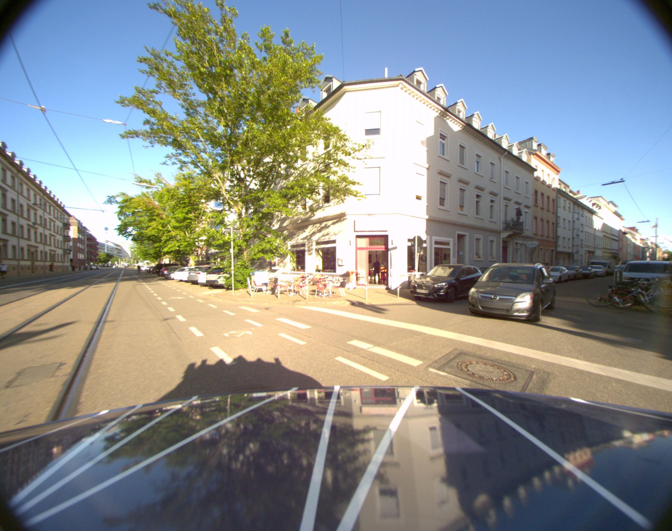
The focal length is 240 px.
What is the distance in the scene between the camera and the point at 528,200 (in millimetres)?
25428

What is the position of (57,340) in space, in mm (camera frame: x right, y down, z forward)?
(-6360, 1634, 5372)

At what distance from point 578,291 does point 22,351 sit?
80.5ft

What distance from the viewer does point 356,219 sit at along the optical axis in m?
14.9

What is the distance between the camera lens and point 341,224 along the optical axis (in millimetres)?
14526

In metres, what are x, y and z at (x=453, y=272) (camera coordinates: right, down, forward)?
(6.25, 0.26, 12.67)

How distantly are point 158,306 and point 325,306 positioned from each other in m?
6.99

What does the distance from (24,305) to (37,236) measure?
1889 inches

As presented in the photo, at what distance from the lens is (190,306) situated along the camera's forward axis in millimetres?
9963

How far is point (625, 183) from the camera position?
2102 centimetres

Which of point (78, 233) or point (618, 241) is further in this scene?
point (78, 233)

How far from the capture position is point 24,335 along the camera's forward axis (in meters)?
5.75

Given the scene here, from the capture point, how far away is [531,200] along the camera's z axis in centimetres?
2582

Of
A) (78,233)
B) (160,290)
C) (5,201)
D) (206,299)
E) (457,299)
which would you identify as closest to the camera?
(457,299)

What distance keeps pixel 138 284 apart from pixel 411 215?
22.5 meters

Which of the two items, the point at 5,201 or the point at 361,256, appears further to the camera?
the point at 5,201

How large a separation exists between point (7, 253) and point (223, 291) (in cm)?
3775

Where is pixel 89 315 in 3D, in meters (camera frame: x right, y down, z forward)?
(-8.29, 1.58, 7.90)

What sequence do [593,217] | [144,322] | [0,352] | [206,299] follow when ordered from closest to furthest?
[0,352], [144,322], [206,299], [593,217]

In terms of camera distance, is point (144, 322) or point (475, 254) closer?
point (144, 322)

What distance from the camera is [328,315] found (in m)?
8.03

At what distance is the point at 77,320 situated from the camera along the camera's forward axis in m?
7.26

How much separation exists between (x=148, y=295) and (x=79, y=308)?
13.9ft
